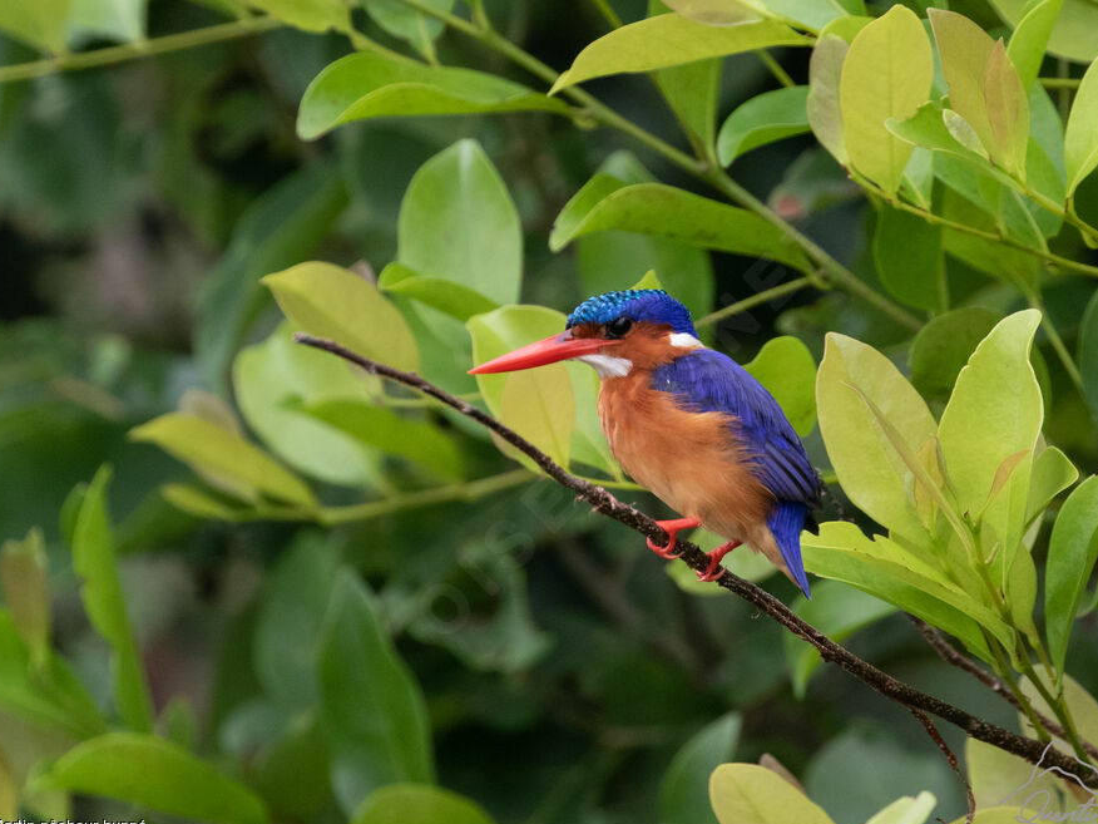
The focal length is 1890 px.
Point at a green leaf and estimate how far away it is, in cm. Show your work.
Location: (994, 430)
Endpoints: (997, 580), (1007, 317)
Apparent size = sqrt((1007 - 997)**2 + (580 - 317)**2) = 263 px
Real size ~ 6.2 cm
Depth = focal length * real size / apparent size = 1890 * 6.2 / 263 = 44.6 cm
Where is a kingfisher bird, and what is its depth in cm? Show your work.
Location: (688, 425)
Endpoints: (575, 310), (809, 595)
Apparent size = sqrt((809 - 575)**2 + (595 - 310)**2) = 369 px
Real size ~ 9.0 cm
Depth = focal length * real size / apparent size = 1890 * 9.0 / 369 = 46.1 cm
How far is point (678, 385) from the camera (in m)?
0.459
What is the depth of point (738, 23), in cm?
48.6
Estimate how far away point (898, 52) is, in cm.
46.5
